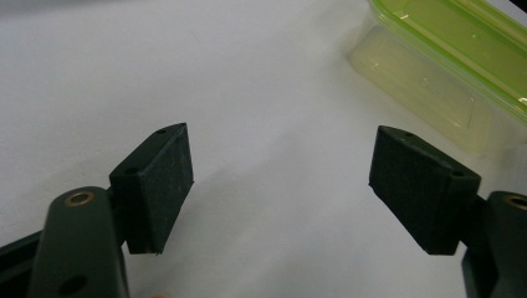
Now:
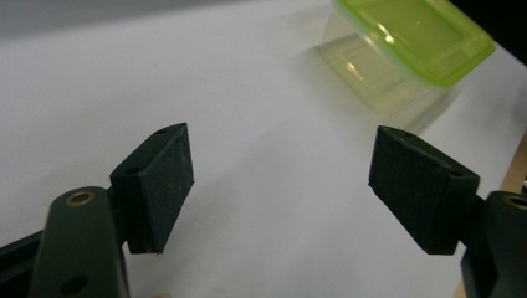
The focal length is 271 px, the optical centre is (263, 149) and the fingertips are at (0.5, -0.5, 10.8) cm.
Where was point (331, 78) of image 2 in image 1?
[361, 82]
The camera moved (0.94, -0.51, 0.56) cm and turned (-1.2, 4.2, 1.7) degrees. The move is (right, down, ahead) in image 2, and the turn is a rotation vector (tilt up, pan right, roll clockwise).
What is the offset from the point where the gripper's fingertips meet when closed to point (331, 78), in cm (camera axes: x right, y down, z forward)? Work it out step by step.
In image 1: (361, 82)
Lens distortion: small
With the camera's turn undone = (361, 82) rotated by (1.2, -4.2, -1.7) degrees = (337, 75)
Disparity in x = 337 - 331 = 6 px, too small to triangulate
Estimated depth ≈ 22.3 cm
Right of the camera = (x - centre x) * depth / focal length = (331 - 263) * 22.3 / 271 = 5.6 cm
Down from the camera = (y - centre y) * depth / focal length = (78 - 149) * 22.3 / 271 = -5.8 cm
Offset = (right, down, depth) - fingertips = (5.6, -5.8, 22.3) - (0.5, -0.5, 10.8) = (5.1, -5.3, 11.5) cm
Between the fingers? no
